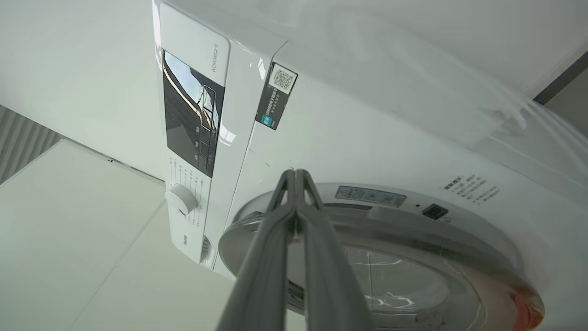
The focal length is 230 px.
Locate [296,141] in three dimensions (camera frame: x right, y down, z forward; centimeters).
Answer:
(0.6, -2.5, 25.5)

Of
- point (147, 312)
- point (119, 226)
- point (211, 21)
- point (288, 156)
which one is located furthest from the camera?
point (119, 226)

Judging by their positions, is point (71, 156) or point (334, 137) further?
point (71, 156)

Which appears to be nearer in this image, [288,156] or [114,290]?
[288,156]

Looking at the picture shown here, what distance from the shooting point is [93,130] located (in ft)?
4.00

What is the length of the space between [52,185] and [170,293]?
2.907 feet

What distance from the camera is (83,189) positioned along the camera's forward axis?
4.091ft

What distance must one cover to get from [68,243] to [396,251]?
149.8 centimetres

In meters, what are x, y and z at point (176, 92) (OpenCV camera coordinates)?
(-0.135, -0.084, 0.265)

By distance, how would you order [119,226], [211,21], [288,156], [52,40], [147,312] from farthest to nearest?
[119,226]
[147,312]
[52,40]
[288,156]
[211,21]

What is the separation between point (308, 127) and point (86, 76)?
1195 millimetres

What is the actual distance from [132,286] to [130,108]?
840 millimetres

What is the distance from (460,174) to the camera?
22.8 cm

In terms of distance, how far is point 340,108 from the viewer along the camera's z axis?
0.703 ft

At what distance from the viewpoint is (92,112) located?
43.78 inches

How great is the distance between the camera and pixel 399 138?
0.719 ft

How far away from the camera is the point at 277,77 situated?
0.21m

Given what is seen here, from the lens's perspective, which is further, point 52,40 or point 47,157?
point 47,157

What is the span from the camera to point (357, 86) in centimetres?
21.4

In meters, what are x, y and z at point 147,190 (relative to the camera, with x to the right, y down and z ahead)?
(-0.878, 0.162, 1.379)

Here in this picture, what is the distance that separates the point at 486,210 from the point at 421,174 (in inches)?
3.62

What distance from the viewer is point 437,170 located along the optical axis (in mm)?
233

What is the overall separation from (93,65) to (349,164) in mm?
1153
